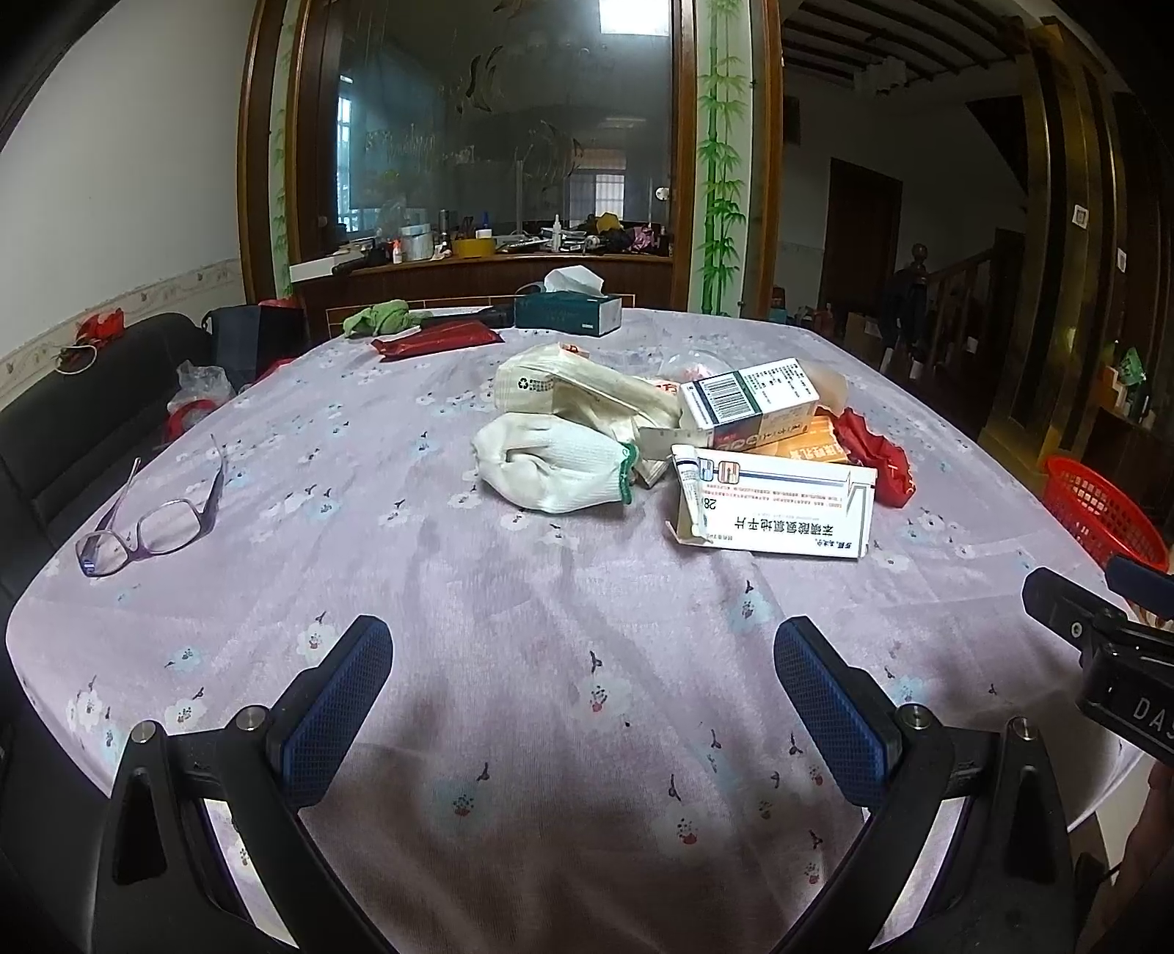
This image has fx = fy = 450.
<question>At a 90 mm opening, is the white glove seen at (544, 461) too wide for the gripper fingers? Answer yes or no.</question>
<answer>no</answer>
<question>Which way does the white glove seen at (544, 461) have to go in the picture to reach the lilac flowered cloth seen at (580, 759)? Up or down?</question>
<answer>down</answer>
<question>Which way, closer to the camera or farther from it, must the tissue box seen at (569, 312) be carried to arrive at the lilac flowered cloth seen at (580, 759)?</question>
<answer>closer</answer>
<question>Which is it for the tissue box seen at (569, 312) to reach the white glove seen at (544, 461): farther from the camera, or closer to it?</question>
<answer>closer</answer>
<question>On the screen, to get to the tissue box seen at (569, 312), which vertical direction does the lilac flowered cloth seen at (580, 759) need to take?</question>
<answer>up</answer>
